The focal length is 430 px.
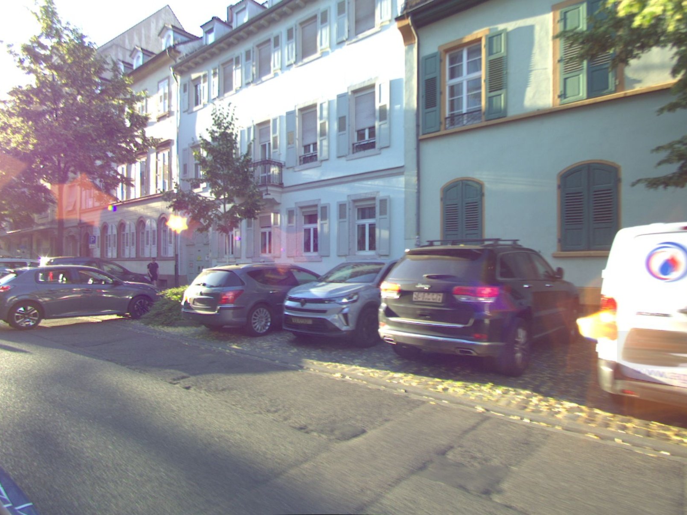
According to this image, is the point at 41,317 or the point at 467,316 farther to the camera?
the point at 41,317

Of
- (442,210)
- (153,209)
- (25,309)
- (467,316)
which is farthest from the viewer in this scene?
(153,209)

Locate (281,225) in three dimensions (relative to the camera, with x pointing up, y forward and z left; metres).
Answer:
(1.29, 17.35, 2.52)

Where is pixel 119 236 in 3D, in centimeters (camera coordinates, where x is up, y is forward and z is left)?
(136, 2747, 1461)

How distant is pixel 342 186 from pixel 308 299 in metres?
8.65

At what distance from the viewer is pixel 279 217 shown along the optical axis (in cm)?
1740

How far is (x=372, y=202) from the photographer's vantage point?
14753 mm

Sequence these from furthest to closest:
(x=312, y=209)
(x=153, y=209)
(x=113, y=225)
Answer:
(x=113, y=225) > (x=153, y=209) > (x=312, y=209)

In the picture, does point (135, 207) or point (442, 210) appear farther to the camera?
point (135, 207)

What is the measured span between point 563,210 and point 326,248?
7.91 metres

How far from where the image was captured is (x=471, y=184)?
1237cm

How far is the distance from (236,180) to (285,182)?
5.86 meters

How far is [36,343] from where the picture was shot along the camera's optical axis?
781 cm

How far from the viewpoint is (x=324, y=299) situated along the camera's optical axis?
23.8 ft

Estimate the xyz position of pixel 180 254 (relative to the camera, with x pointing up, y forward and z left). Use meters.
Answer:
(0.18, 22.30, 8.58)

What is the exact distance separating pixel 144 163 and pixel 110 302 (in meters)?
16.7

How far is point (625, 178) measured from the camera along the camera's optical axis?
1003 centimetres

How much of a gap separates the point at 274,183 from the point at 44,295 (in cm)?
958

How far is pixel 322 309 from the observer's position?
727 centimetres

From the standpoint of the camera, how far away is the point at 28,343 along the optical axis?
764 centimetres

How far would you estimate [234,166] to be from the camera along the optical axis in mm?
11574

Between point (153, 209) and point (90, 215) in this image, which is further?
point (90, 215)

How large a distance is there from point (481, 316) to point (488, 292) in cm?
30
